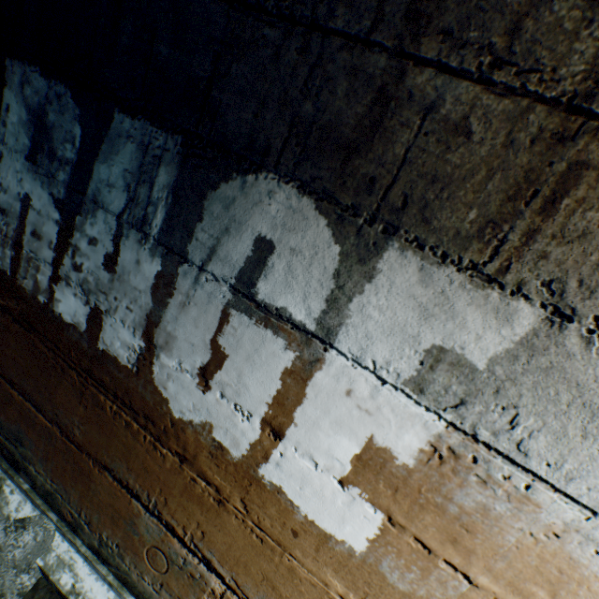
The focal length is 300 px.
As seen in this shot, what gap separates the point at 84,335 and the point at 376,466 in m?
1.14

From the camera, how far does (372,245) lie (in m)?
0.73

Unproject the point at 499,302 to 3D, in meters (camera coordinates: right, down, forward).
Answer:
(0.44, 0.01, 0.65)

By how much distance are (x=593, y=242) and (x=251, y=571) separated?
1.34m

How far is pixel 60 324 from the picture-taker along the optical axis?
3.94ft

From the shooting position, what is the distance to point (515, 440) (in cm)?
68

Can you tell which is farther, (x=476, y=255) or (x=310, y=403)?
(x=310, y=403)

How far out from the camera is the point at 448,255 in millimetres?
677

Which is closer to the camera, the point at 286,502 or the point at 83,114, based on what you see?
the point at 286,502

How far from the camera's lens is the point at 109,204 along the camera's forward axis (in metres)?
1.02

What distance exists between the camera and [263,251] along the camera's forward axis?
2.76 ft

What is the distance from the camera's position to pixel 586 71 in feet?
1.76

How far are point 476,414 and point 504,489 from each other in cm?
19

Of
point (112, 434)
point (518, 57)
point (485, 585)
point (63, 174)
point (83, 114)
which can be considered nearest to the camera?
point (518, 57)

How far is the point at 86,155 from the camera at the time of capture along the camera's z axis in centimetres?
103

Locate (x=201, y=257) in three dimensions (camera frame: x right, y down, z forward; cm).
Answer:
(-30, -13, 92)

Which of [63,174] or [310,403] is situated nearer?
[310,403]

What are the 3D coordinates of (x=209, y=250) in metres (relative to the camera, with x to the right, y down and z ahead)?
(-0.27, -0.15, 0.90)

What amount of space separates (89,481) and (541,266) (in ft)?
5.75

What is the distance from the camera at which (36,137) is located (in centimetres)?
111

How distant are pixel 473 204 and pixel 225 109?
0.68 m

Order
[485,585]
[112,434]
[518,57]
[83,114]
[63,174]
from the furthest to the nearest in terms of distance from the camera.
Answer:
1. [112,434]
2. [63,174]
3. [83,114]
4. [485,585]
5. [518,57]

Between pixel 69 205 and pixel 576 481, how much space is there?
167cm
